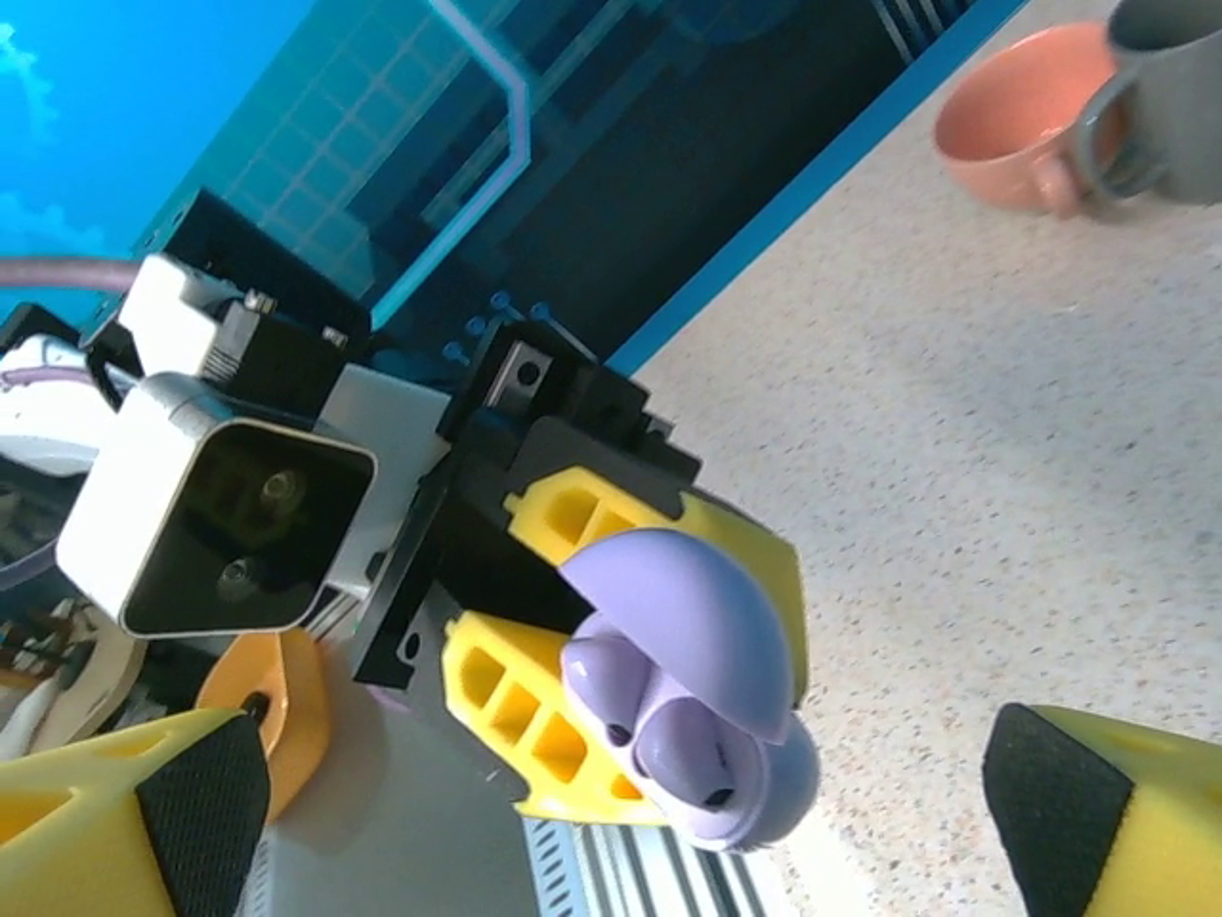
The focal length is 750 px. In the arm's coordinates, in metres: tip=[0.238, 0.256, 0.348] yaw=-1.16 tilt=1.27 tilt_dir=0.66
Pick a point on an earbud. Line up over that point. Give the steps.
Earbud: pixel (604, 669)
Where the gripper would land: (716, 786)
Error right in the image ≈ -0.014 m
Error up in the image ≈ 0.019 m
Image right, in the arm's axes = (cos(yaw), sin(yaw)) = (cos(-1.16), sin(-1.16)) = (0.399, -0.917)
Image up, in the arm's axes = (-sin(yaw), cos(yaw)) = (0.917, 0.399)
Move = error right * image right + error up * image up = -0.014 * (0.399, -0.917) + 0.019 * (0.917, 0.399) = (0.012, 0.020) m
New position = tip + move = (0.238, 0.256) + (0.012, 0.020) = (0.250, 0.276) m
Length of the move = sqrt(0.012^2 + 0.020^2) = 0.023 m
Lined up already (within 0.02 m)? 0.023 >= 0.02, so no
